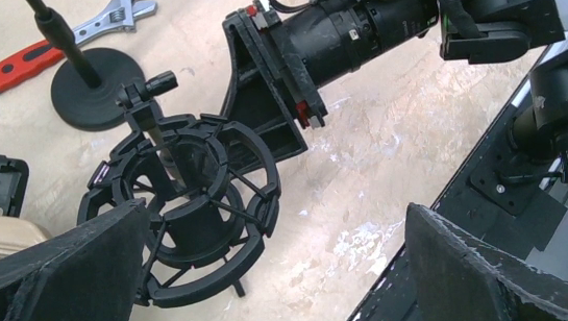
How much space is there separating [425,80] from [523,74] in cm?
13.6

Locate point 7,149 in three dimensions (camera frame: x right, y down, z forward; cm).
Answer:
(-31.9, -1.3, 52.7)

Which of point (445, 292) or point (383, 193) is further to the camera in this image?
point (383, 193)

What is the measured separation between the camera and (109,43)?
1.893ft

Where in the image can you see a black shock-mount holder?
[188,197]

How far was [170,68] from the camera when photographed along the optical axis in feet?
1.86

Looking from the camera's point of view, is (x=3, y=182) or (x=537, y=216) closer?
(x=3, y=182)

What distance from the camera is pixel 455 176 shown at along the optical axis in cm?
52.7

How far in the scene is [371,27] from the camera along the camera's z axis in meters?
0.30

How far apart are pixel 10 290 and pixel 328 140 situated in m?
0.48

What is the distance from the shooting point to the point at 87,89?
0.54 metres

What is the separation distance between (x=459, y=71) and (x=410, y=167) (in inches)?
6.11

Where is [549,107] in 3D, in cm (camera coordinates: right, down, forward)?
(25.9, -5.1, 42.2)

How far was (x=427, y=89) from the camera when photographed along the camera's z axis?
567 millimetres

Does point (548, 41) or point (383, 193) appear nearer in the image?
point (548, 41)

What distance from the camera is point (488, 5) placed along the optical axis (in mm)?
279

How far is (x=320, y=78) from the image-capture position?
316mm

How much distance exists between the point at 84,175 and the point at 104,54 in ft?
0.50
